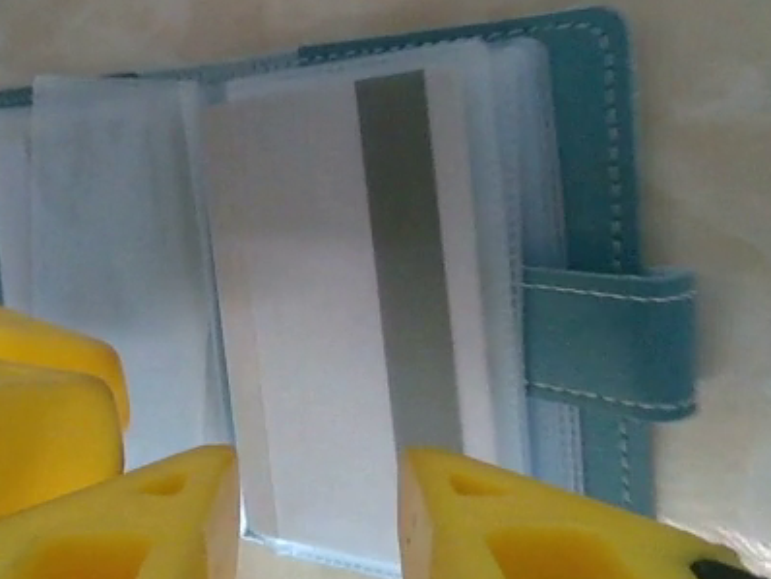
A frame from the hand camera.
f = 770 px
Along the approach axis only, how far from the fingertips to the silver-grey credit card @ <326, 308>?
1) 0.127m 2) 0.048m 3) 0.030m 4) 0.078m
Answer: 2)
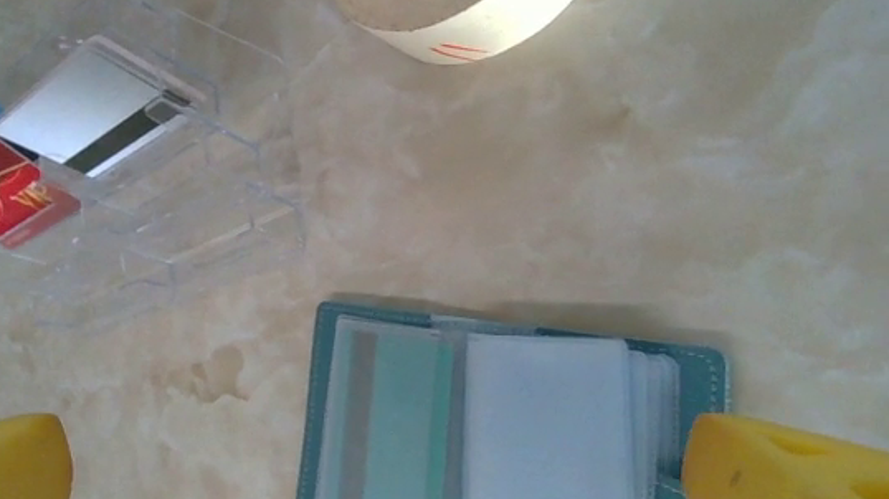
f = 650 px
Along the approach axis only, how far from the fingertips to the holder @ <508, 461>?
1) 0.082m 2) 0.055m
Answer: 1)
